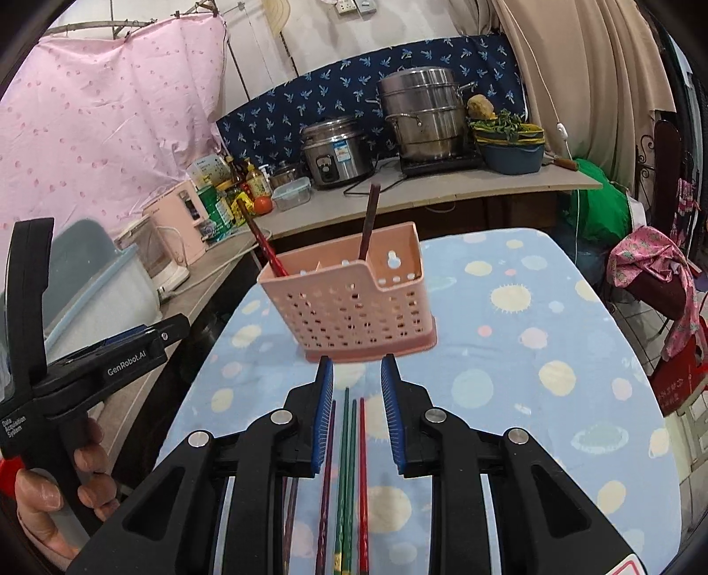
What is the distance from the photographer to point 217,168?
1.112 metres

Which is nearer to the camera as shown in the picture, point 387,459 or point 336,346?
point 387,459

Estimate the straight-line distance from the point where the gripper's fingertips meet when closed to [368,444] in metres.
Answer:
0.178

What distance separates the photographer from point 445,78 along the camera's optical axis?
0.614 meters

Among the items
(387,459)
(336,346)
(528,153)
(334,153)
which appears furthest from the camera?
(334,153)

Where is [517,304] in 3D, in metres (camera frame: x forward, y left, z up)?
(0.337, -0.225, -0.011)

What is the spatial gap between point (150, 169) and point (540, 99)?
1535mm

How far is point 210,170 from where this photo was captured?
1.067 m

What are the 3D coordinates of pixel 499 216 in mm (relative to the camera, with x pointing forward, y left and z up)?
(779, -466, 263)

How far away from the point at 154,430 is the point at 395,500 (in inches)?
29.53

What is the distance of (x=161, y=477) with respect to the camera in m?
0.047

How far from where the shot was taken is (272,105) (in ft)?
3.295

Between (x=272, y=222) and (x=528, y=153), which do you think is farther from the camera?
(x=272, y=222)

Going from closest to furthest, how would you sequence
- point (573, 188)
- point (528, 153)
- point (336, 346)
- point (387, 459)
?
point (387, 459)
point (336, 346)
point (573, 188)
point (528, 153)

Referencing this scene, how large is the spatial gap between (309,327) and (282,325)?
6.09 inches

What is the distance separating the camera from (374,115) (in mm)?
1013

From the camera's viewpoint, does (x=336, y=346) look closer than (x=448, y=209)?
Yes

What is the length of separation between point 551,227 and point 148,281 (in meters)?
1.175

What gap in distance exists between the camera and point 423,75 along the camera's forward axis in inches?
23.90

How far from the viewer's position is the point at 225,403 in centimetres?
36.2

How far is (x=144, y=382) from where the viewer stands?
0.350m

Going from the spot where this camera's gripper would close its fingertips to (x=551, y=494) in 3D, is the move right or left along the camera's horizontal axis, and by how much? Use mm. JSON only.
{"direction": "right", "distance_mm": 49}

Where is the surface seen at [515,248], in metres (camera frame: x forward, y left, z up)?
(0.441, -0.295, 0.091)

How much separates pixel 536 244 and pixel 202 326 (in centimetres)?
83.1

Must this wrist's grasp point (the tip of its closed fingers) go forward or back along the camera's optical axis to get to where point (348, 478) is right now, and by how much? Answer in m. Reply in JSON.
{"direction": "forward", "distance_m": 0.103}

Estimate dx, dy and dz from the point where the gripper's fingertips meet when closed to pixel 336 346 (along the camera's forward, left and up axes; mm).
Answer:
(221, 26, -27)

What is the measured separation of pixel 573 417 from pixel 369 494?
0.726 feet
